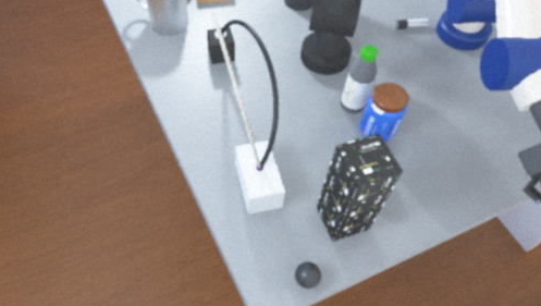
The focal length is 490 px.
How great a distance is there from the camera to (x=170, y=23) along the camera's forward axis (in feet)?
3.508

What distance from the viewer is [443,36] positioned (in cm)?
113.0

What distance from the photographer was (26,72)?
1.938 meters

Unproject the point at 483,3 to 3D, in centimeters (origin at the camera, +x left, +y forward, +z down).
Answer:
(-43.7, 104.4, -30.8)

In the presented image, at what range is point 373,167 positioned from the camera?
0.702 metres

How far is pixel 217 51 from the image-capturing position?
1029mm

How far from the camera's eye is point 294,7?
1165mm

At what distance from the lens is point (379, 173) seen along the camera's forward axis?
69.7 centimetres

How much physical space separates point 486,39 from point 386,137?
36.8cm

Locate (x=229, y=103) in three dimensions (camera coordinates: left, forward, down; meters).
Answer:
(0.087, 1.003, -0.102)

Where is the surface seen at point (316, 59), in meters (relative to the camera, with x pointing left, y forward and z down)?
(-0.095, 1.040, -0.198)

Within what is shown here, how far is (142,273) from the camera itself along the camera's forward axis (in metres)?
1.518

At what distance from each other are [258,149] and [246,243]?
16.6cm

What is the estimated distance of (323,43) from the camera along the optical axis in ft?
3.335
